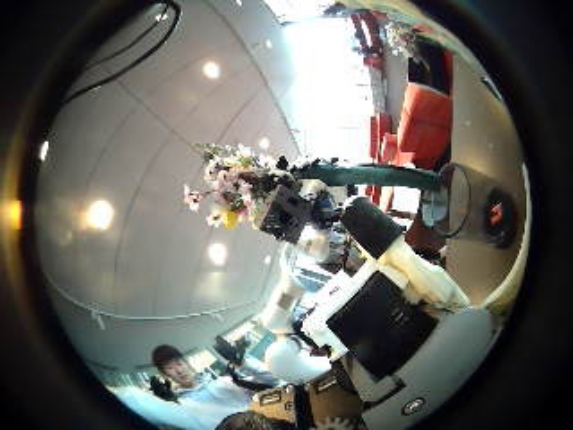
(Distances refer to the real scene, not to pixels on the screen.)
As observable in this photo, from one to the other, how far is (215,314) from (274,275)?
2.010 meters

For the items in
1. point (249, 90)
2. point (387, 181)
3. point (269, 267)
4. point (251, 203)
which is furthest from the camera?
point (269, 267)

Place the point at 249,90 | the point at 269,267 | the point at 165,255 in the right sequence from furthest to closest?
the point at 269,267, the point at 249,90, the point at 165,255

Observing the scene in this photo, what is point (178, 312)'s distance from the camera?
1291 mm

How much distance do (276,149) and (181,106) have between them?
2.293 metres

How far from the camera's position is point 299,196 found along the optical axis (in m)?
0.189

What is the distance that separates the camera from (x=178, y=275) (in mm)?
1375

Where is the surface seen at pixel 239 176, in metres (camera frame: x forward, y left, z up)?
(0.284, 0.094, 0.077)

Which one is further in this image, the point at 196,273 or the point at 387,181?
the point at 196,273

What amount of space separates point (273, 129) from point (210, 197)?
7.345ft

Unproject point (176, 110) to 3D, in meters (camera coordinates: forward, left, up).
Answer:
(1.101, 1.283, 1.235)

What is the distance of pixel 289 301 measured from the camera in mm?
364

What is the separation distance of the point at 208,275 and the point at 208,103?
8.450 feet

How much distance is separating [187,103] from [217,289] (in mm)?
2833

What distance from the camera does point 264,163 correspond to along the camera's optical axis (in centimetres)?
29.3

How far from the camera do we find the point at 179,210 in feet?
4.609

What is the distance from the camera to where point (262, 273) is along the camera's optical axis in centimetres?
311.1

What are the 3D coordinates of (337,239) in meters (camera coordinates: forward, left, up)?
(1.188, -0.516, -0.255)

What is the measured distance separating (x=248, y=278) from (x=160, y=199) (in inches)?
88.25

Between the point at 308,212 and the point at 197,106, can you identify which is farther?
the point at 197,106

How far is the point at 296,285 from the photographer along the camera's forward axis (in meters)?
0.380

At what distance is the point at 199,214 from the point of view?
5.431ft

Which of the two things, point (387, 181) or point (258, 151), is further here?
point (258, 151)
